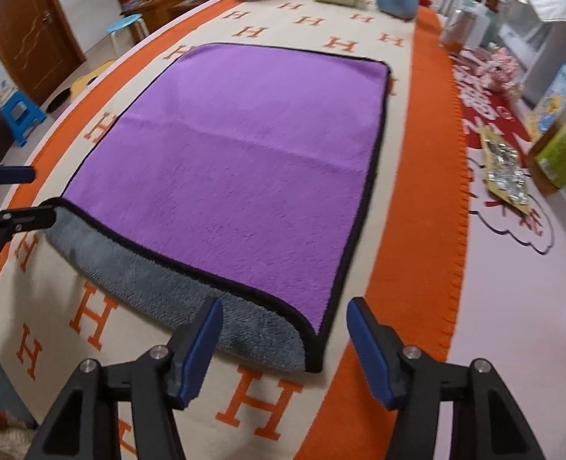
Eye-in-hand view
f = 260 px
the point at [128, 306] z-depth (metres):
0.165
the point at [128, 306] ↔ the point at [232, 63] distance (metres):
0.296
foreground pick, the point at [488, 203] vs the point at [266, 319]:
point at [266, 319]
